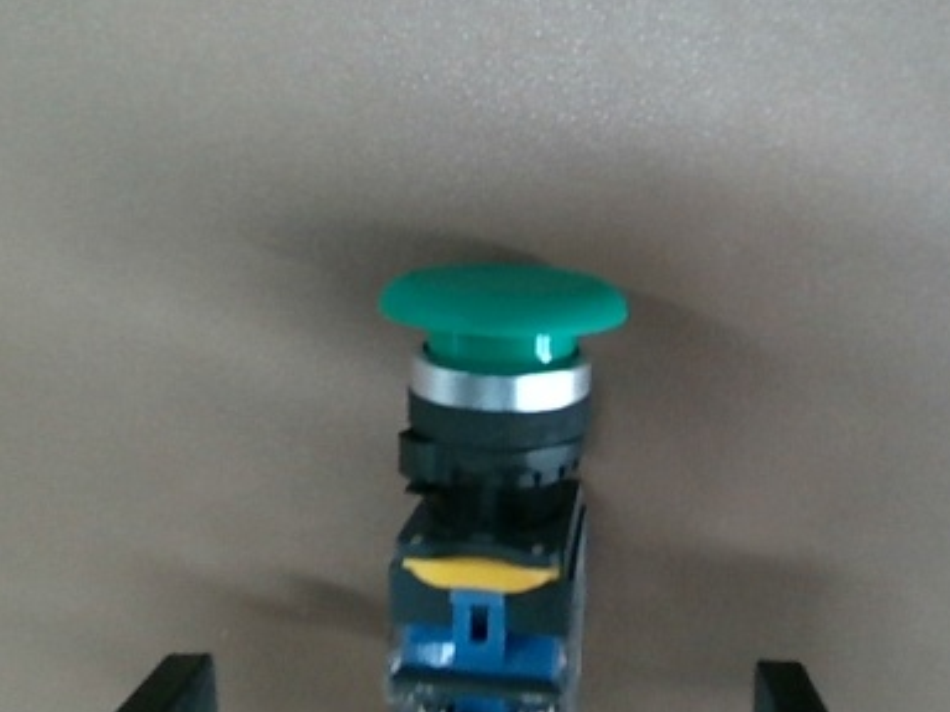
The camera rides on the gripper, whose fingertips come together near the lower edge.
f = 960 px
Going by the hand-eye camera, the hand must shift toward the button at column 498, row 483 up.
